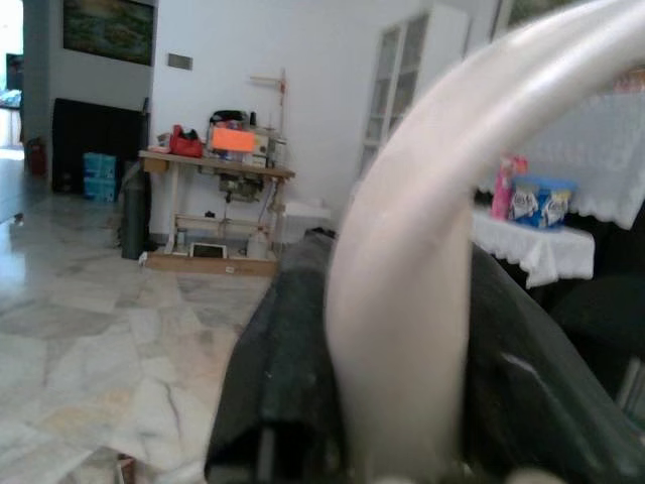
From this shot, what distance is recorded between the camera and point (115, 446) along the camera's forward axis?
1.05 m

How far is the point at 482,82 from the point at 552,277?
1.19 m

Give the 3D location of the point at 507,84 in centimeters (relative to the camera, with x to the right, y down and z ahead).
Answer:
(3.8, -3.1, 8.4)

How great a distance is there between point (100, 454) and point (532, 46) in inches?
49.17

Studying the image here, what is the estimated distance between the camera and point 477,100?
0.287 feet

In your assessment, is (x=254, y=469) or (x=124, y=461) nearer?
(x=254, y=469)

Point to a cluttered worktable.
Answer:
[217,166]

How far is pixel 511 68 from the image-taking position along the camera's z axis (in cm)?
8.4

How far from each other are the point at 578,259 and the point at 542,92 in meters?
1.27

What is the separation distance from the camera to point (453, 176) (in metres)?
0.09

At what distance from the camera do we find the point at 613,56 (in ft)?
0.26

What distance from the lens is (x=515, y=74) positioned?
0.08 m

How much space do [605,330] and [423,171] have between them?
39.32 inches

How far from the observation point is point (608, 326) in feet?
2.85

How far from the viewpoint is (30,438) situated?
1.03 m

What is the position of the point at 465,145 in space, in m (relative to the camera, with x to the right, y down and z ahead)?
(0.031, -0.020, 0.088)
